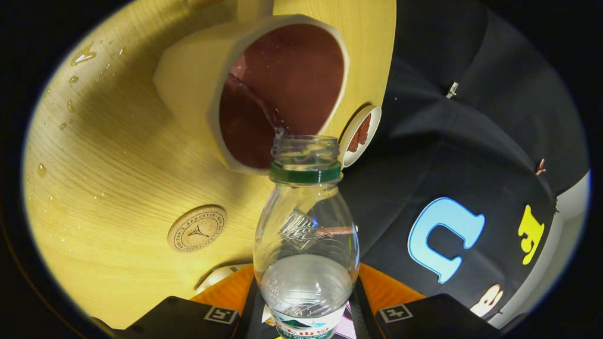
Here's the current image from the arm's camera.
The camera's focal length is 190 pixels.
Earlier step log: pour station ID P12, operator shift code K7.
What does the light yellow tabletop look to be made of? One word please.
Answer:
Wood
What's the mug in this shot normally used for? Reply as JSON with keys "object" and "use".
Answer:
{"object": "mug", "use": "holding drinks"}
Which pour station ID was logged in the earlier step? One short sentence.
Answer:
The logged pour station ID was P12.
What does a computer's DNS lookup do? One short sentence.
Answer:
It translates a domain name into an IP address.
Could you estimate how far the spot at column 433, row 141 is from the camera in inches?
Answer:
26.0
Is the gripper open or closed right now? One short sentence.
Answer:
The gripper is closed around the bottle.
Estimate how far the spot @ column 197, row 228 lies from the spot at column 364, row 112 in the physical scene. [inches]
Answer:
18.3
